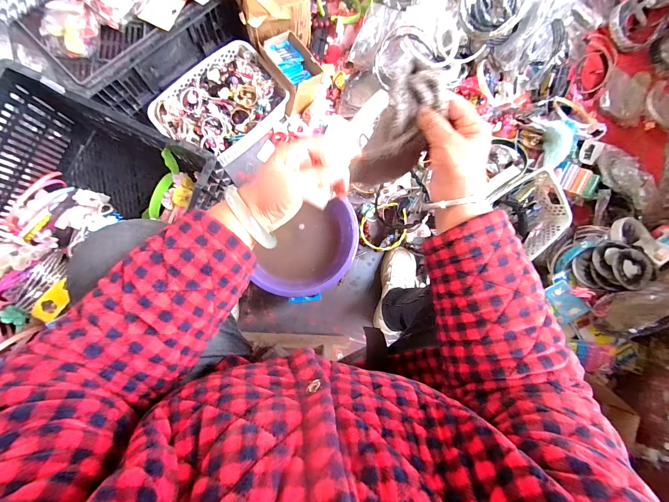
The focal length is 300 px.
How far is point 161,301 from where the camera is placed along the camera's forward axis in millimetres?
253

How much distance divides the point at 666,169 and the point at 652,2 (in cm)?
56.4

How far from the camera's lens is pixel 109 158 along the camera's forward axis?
74.6 centimetres

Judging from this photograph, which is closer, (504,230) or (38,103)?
(504,230)

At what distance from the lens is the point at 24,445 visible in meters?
0.174

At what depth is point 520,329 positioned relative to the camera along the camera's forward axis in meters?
0.277

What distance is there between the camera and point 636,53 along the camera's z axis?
101.0 centimetres

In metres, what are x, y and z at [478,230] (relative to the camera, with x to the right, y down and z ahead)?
(0.139, -0.020, 0.287)

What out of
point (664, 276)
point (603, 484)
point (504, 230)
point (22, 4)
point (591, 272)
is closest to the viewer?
point (603, 484)

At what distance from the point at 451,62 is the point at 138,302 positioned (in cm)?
87.7

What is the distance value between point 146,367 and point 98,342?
41 millimetres

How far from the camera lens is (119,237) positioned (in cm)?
30.5

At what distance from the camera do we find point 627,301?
0.704 metres

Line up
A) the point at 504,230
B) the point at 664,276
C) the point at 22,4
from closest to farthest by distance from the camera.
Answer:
1. the point at 504,230
2. the point at 22,4
3. the point at 664,276

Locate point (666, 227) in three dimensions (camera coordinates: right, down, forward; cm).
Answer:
(93.1, -6.7, 83.0)

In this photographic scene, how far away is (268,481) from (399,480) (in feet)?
0.252

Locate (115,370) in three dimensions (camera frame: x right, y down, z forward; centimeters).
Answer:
(-17.4, 9.5, 23.5)

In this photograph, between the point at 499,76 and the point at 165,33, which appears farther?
the point at 499,76

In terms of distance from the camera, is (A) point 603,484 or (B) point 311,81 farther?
(B) point 311,81

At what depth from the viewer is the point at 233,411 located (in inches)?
8.39

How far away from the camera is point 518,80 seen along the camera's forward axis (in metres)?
0.849

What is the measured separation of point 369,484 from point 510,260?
228mm

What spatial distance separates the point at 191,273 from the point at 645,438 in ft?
3.861
